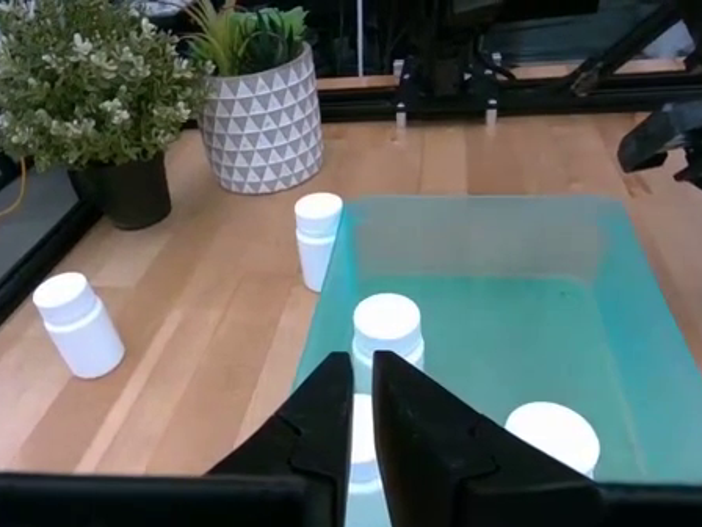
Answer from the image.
**Question:** Ignore everything else; how wide is the white bottle at (68, 303)?
**Answer:** around 40 mm

**Question:** Looking at this picture, how long is the white bottle at (68, 303)?
**Answer:** around 78 mm

**Question:** Find the distance between the plant at (93, 93) and the white bottle at (68, 303).
**Answer:** around 178 mm

